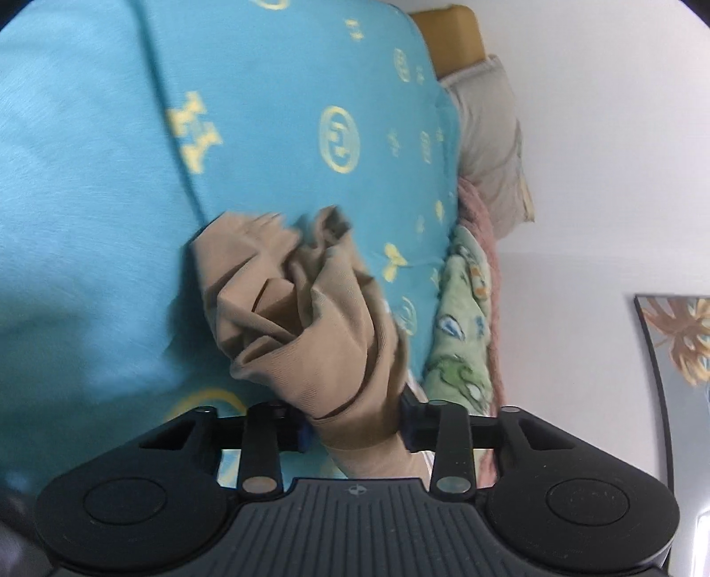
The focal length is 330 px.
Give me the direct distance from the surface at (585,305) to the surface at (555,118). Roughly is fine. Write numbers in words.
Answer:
Seven hundred forty millimetres.
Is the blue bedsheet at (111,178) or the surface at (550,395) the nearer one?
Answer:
The blue bedsheet at (111,178).
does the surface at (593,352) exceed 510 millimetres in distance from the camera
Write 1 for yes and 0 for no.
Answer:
1
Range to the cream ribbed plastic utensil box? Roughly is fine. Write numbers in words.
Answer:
Not visible.
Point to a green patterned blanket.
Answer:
(462,329)
